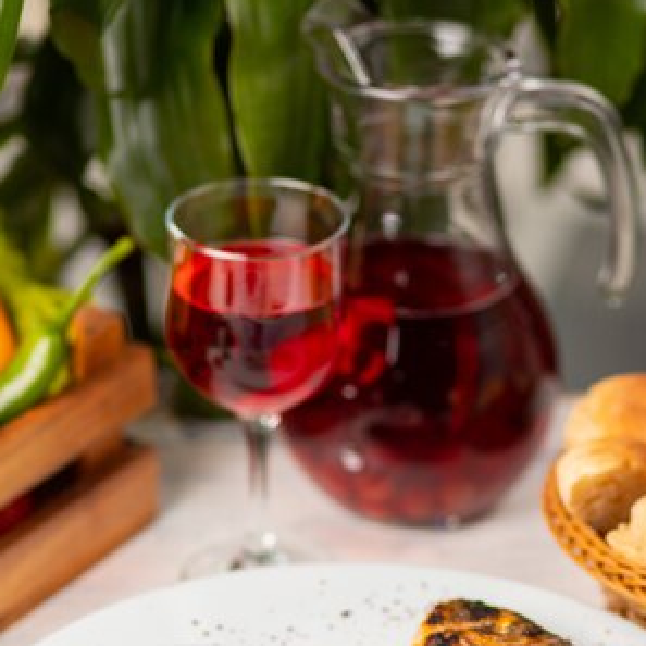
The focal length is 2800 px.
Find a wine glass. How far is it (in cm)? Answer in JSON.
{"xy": [257, 318], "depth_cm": 119.1}
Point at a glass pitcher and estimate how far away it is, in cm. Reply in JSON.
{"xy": [438, 268], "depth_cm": 127.0}
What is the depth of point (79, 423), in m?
1.27
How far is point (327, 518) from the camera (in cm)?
133.8
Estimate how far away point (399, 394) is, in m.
1.26
